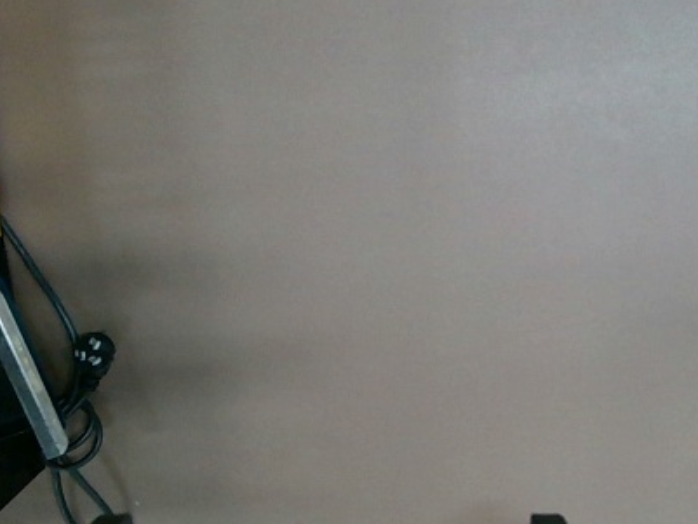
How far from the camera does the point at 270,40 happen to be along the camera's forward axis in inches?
23.06

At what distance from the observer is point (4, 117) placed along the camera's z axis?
605 millimetres

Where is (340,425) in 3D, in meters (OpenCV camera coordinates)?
(-0.007, 0.156, 0.642)

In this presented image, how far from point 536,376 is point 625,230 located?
0.158 m

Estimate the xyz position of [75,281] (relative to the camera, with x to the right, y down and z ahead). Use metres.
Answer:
(-0.245, 0.018, 0.629)

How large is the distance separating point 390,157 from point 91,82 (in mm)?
263

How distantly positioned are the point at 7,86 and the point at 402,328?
1.311 feet

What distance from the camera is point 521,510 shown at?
649 millimetres

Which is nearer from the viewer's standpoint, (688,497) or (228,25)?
(228,25)

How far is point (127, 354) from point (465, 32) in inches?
16.47

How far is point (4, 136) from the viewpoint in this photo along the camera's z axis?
608 millimetres

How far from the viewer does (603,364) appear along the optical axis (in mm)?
617

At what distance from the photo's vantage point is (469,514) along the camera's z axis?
0.652 meters

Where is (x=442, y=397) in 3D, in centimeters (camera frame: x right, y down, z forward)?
(9.0, 12.9, 63.2)

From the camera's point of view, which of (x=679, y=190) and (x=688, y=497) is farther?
(x=688, y=497)

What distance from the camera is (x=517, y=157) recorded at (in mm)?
587

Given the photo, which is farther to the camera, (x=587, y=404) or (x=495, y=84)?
(x=587, y=404)

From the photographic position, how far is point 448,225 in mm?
602

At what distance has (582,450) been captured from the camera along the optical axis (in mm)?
633

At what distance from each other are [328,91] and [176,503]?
0.418 m

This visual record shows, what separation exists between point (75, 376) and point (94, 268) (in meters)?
0.098
